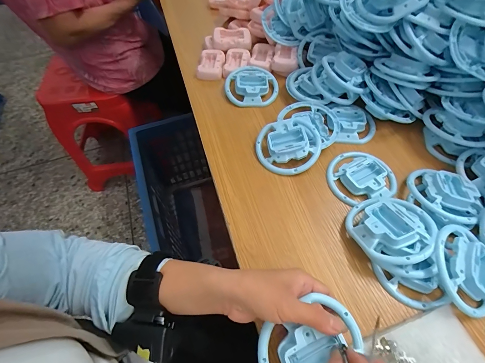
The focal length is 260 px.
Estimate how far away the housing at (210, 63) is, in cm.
56.7
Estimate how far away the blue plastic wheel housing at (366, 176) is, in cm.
41.4
